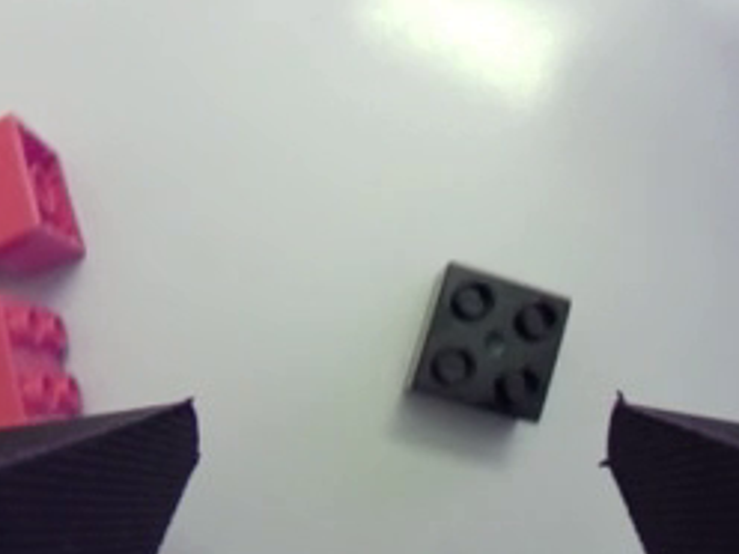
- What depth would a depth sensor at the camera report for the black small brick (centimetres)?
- 15.3 cm
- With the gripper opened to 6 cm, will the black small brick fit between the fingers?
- Yep
